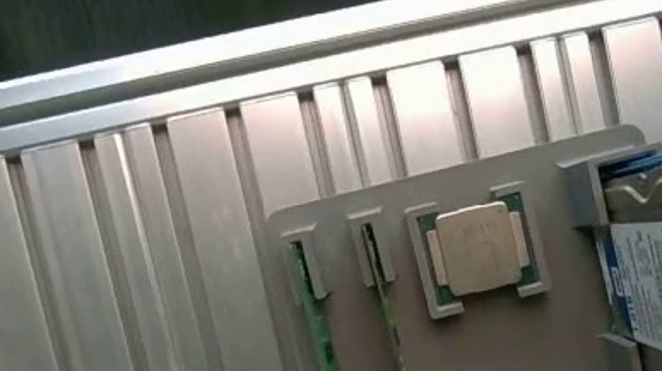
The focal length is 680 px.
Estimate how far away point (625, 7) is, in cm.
36.3
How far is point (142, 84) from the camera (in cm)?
35.5
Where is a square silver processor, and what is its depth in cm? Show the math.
Location: (478, 255)
Edge pixels: (431, 258), (523, 239)
Apparent span = sqrt((523 - 431)^2 + (258 - 239)^2) = 94 px
Physical span ≈ 4.9 cm
Distance = focal length * physical span / apparent span = 680 * 4.9 / 94 = 35.4 cm
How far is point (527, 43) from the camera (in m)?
0.36
